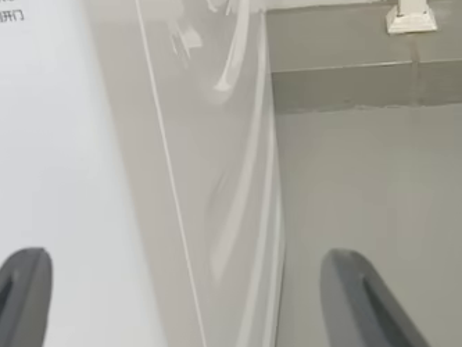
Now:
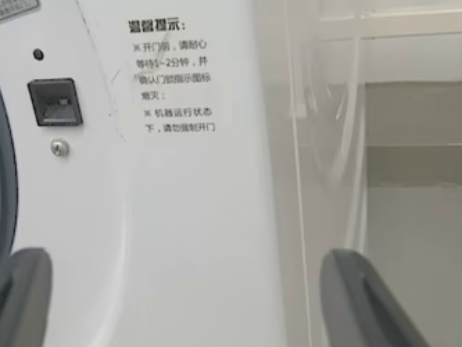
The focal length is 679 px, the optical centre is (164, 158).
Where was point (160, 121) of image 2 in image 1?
out of view
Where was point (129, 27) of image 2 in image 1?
out of view
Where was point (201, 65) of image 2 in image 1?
out of view
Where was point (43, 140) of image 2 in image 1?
out of view
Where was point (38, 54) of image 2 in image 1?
out of view
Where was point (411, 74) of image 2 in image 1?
out of view
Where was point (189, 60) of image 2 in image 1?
out of view
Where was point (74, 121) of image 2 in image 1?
out of view
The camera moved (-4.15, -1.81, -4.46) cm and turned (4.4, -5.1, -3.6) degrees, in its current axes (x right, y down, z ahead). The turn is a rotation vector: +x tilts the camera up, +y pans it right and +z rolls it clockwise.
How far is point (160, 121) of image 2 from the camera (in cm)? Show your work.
Same point in image 1: out of view, so can't triangulate
Depth by eye ≈ 26.3 cm
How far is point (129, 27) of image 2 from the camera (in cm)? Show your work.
Same point in image 1: out of view, so can't triangulate
Depth by eye ≈ 24.8 cm
